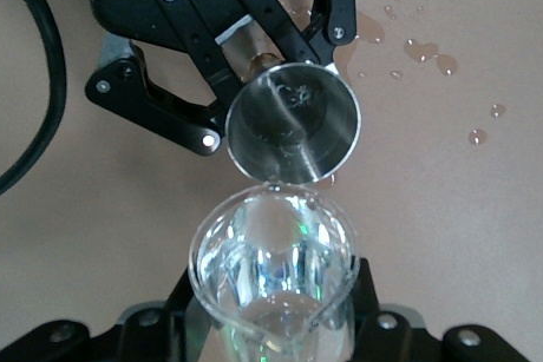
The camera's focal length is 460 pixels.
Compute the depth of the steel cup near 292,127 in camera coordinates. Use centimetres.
15.7
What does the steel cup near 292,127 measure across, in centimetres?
4.4
